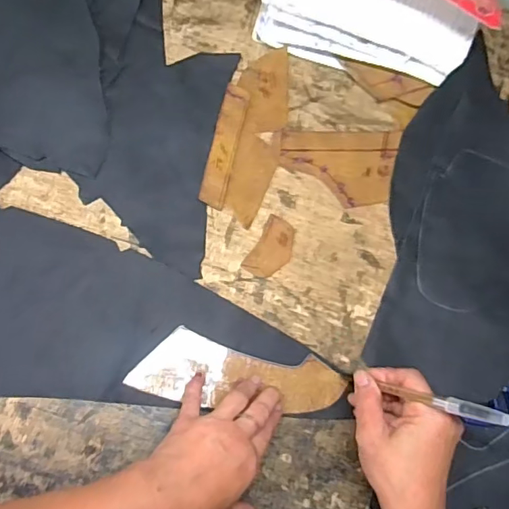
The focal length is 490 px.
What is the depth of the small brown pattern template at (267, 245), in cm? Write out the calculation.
Opposite edges: (286, 221), (254, 276)
Physical size ≈ 5.9 cm
Size in the image = √((286 - 254)² + (276 - 221)²) = 64 px
Depth = focal length · physical size / size in the image = 490 · 5.9 / 64 = 45.2 cm
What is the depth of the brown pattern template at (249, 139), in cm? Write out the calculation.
Opposite edges: (281, 50), (237, 222)
Physical size ≈ 16.7 cm
Size in the image = √((281 - 237)² + (222 - 50)²) = 178 px
Depth = focal length · physical size / size in the image = 490 · 16.7 / 178 = 46.0 cm
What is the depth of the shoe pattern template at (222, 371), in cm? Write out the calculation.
Opposite edges: (145, 356), (339, 399)
Physical size ≈ 17.3 cm
Size in the image = √((339 - 145)² + (399 - 356)²) = 199 px
Depth = focal length · physical size / size in the image = 490 · 17.3 / 199 = 42.6 cm
